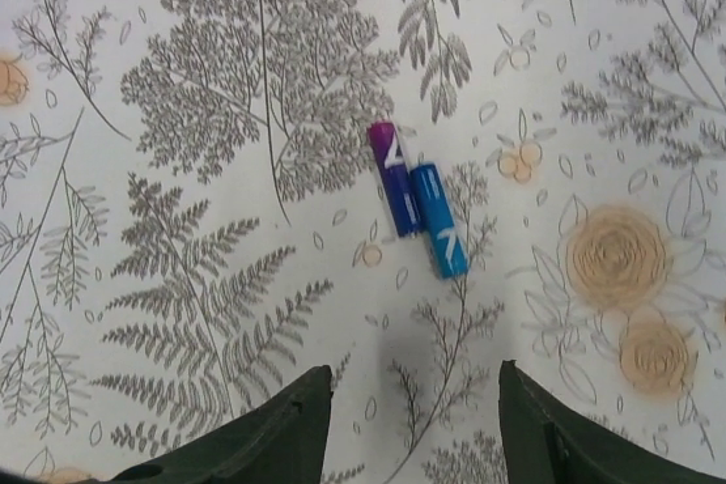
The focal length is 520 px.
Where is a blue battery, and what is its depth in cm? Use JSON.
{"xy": [428, 189], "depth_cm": 18.7}
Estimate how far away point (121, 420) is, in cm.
20.0
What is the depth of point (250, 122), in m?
0.198
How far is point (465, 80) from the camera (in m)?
0.196
